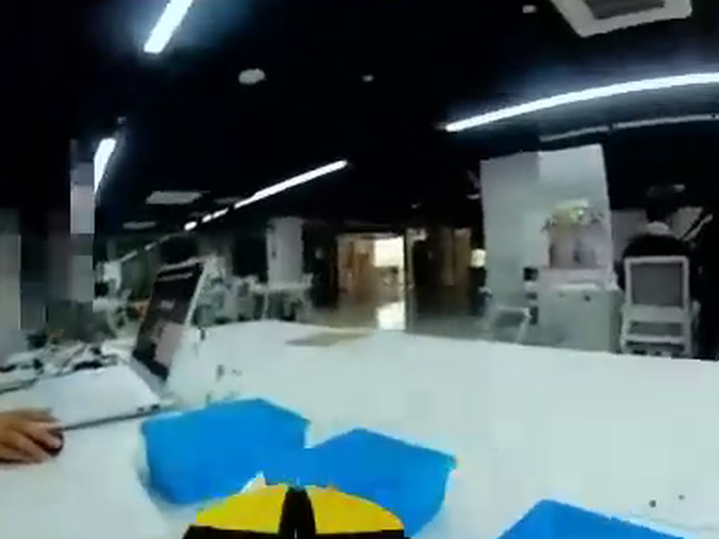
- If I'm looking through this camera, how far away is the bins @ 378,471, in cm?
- 31.8 cm.
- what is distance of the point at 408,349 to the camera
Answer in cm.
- 98.6 cm.
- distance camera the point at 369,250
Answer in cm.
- 460.6 cm.
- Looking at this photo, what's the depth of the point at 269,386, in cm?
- 70.3 cm.
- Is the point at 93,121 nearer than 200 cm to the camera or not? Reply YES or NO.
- NO.
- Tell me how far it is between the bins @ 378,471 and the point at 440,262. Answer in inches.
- 169.8 in.
